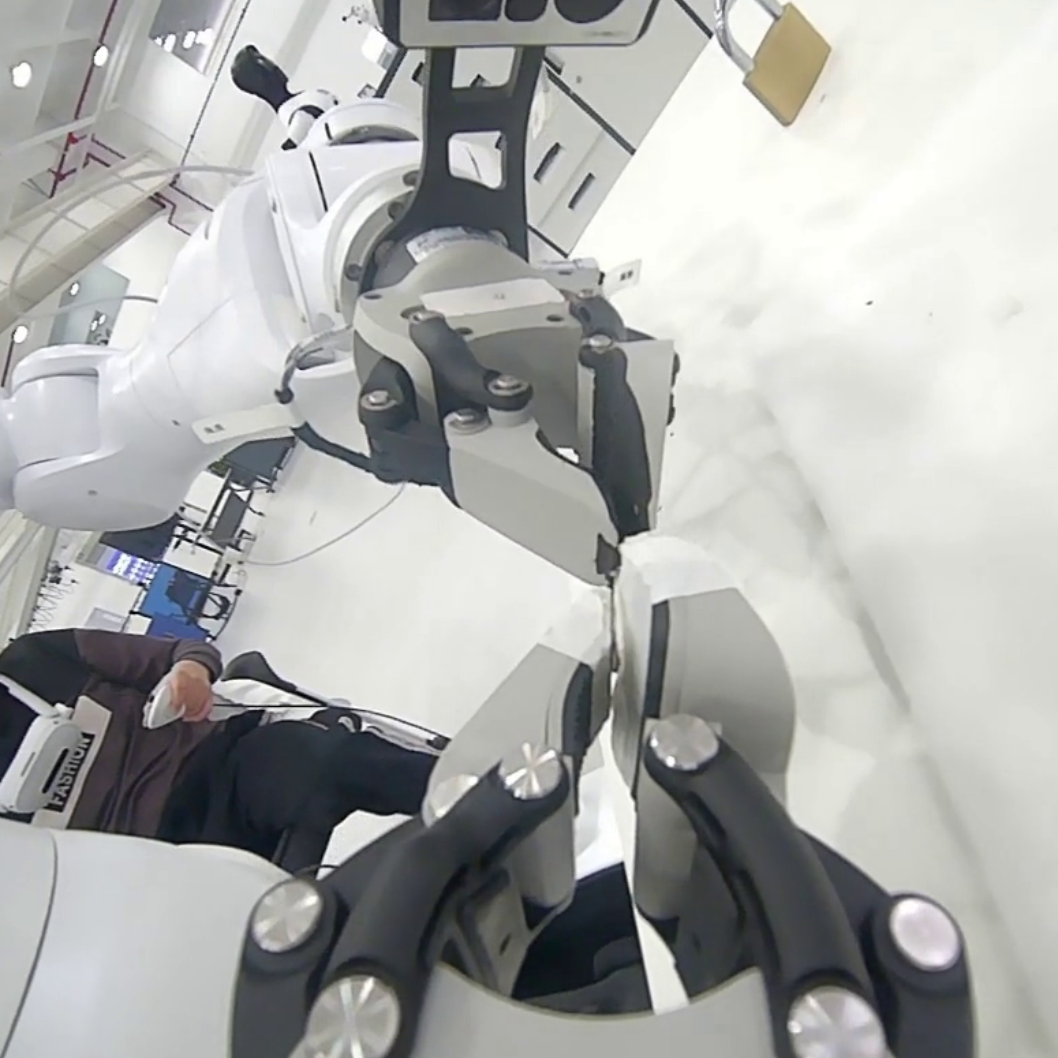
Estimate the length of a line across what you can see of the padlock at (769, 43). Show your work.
True size ≈ 4.0 cm
Endpoints: (742, 71), (800, 13)
Size in the image = sqrt((800 - 742)^2 + (71 - 13)^2) = 82 px
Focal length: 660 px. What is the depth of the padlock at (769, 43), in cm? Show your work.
Distance from the camera = focal length * true size / size in the image = 660 * 4.0 / 82 = 32.2 cm
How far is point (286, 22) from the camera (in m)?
4.49
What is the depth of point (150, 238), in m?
5.09
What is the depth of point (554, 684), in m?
0.10
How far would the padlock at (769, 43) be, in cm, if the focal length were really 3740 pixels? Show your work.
Distance from the camera = focal length * true size / size in the image = 3740 * 4.0 / 82 = 182.4 cm
